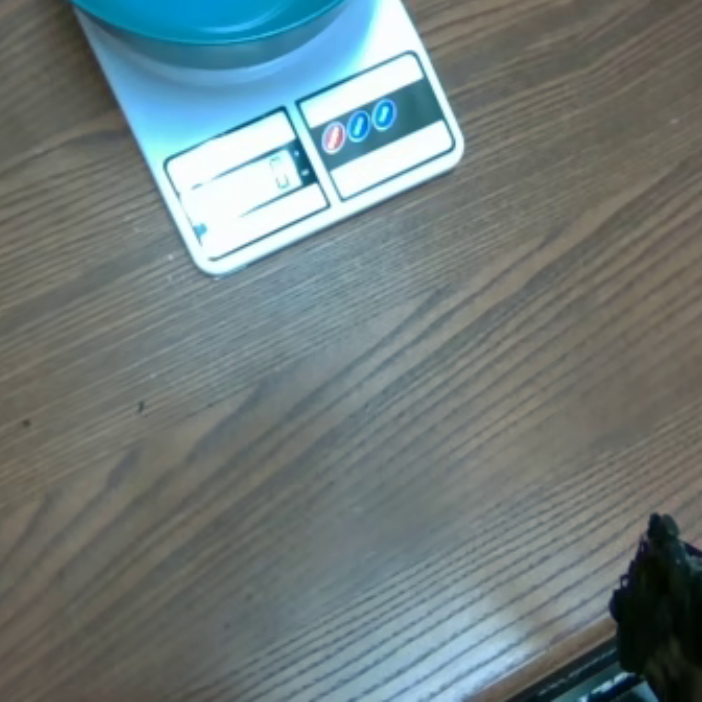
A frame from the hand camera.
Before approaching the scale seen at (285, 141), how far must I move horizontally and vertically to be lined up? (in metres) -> 0.016 meters left, 0.006 meters up.
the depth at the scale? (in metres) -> 0.340 meters.
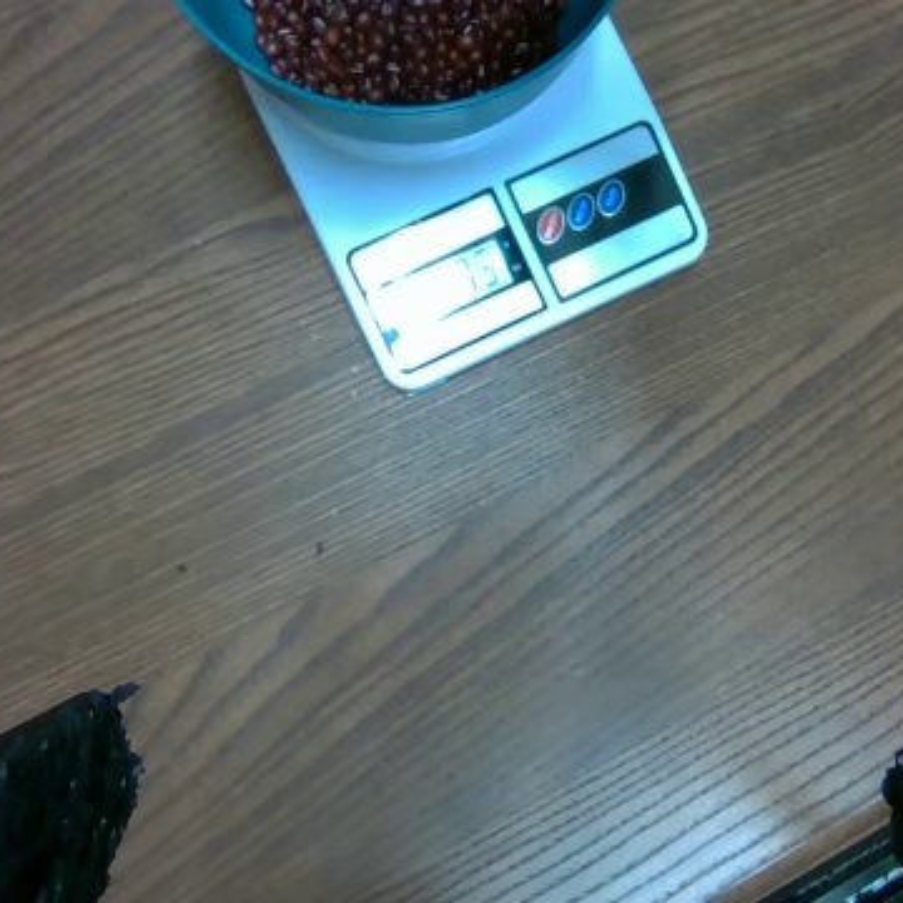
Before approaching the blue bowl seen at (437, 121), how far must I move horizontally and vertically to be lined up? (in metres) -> 0.032 meters left, 0.052 meters up.
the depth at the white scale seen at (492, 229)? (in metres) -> 0.341 meters.
